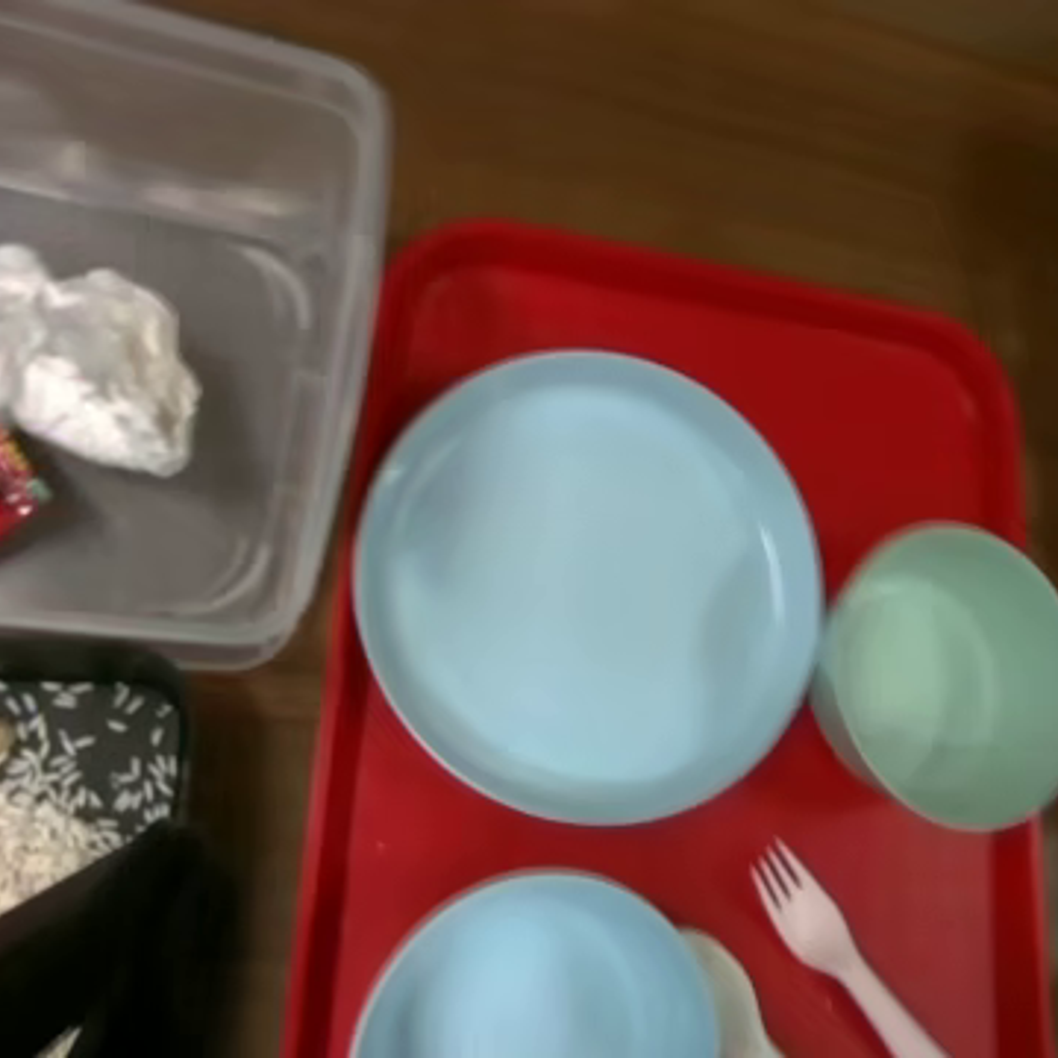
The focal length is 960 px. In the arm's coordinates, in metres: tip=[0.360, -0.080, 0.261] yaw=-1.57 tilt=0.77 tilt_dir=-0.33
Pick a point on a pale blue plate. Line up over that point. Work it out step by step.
Pale blue plate: pixel (542, 971)
Spot straight below the gripper: (421, 807)
Gap right in the image: about 0.046 m
Gap up in the image: about -0.057 m
Image right, in the arm's axes = (cos(yaw), sin(yaw)) = (cos(-1.57), sin(-1.57)) = (0.001, -1.000)
Image up, in the arm's axes = (-sin(yaw), cos(yaw)) = (1.000, 0.001)
Move = gap right * image right + gap up * image up = 0.046 * (0.001, -1.000) + (-0.057) * (1.000, 0.001) = (-0.057, -0.046) m
Target = tip + move = (0.360, -0.080) + (-0.057, -0.046) = (0.303, -0.126) m
Distance to move = sqrt((-0.057)^2 + (-0.046)^2) = 0.073 m
Already lined up (within 0.02 m)? 0.073 >= 0.02, so no
